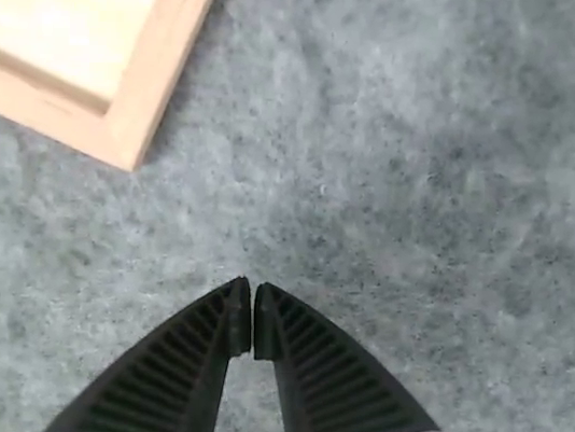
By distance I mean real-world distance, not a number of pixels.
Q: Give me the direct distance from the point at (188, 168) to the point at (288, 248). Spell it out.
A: Four centimetres.
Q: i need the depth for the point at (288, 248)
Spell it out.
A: Fourteen centimetres.
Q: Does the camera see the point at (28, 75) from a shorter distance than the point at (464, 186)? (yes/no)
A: Yes.
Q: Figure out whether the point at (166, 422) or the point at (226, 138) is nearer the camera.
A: The point at (166, 422).
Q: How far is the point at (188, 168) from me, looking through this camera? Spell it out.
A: Thirteen centimetres.
